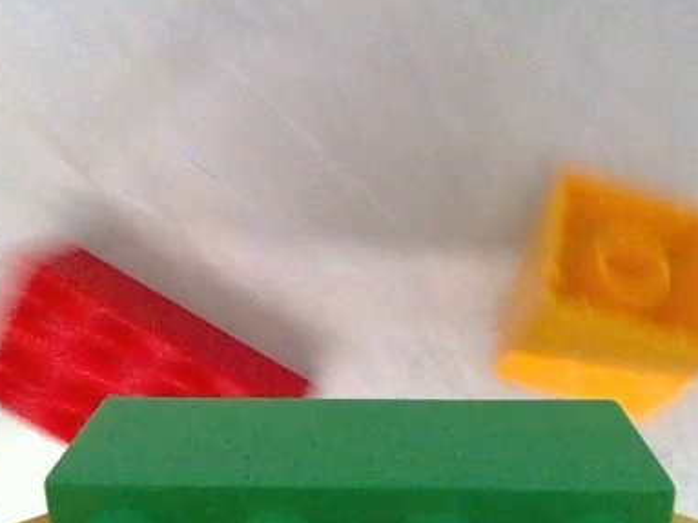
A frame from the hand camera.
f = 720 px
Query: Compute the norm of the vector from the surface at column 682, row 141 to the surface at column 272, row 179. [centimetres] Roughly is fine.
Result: Approx. 8 cm.
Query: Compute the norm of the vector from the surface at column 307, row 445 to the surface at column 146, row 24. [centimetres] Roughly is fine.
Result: Approx. 10 cm.
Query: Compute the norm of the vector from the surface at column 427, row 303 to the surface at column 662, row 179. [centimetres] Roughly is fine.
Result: Approx. 5 cm.
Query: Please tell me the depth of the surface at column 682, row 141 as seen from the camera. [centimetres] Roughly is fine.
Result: Approx. 14 cm.
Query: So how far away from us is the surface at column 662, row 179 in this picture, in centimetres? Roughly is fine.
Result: Approx. 14 cm.
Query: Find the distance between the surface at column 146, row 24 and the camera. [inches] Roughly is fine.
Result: Approx. 6 in.
